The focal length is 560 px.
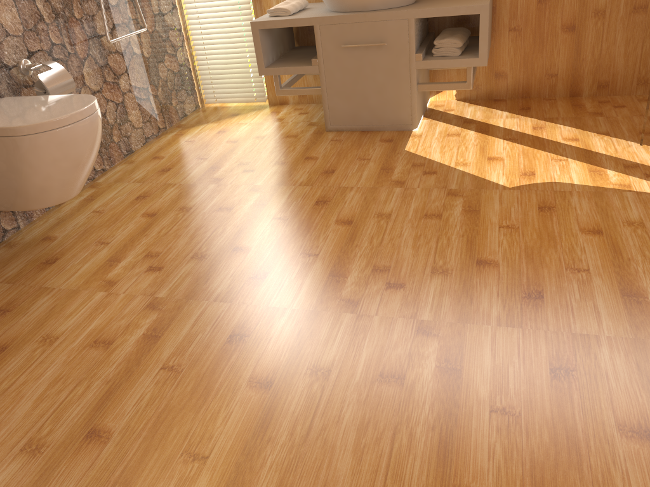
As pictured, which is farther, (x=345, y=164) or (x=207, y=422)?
(x=345, y=164)

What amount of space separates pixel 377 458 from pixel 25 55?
211cm

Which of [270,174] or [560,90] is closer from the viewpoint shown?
[270,174]

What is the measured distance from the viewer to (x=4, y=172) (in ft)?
6.24

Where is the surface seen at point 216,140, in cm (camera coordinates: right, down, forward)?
(-59, -56, 304)

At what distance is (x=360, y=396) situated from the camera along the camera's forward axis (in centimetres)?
132

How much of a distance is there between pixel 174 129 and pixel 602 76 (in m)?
2.36

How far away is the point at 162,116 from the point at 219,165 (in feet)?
2.41

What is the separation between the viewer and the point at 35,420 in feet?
4.50

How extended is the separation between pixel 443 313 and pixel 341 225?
628mm

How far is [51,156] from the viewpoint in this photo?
1867 mm

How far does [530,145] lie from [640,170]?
0.48 metres

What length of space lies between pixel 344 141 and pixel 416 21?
0.65 meters

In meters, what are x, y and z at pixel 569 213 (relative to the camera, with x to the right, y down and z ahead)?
(0.85, -0.10, 1.95)

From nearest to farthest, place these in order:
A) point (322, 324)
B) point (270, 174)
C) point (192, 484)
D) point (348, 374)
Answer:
1. point (192, 484)
2. point (348, 374)
3. point (322, 324)
4. point (270, 174)

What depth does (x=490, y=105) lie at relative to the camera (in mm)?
3036

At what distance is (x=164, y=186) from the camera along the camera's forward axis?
2562 millimetres

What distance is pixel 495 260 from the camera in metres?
1.75

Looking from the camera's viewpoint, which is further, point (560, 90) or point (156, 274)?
point (560, 90)

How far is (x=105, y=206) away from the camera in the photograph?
2443mm

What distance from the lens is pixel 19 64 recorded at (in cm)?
225

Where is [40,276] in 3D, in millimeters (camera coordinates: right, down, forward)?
(-998, 115, 1978)

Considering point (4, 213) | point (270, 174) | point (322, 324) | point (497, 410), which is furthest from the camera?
point (270, 174)
